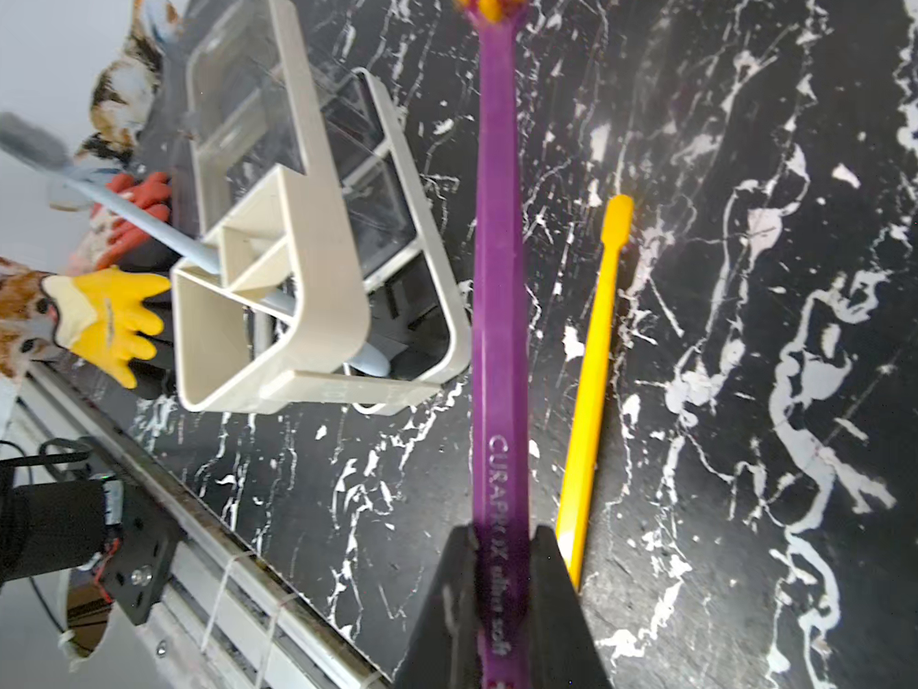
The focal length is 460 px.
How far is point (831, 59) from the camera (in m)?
0.20
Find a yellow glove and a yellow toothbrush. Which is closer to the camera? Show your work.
Yellow glove: at (96, 300), depth ≈ 44.0 cm
Yellow toothbrush: at (580, 463), depth ≈ 20.8 cm
Compare the depths: 20.8 < 44.0
Closer to the camera: yellow toothbrush
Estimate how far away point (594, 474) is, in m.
0.21
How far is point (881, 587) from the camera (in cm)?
15.9
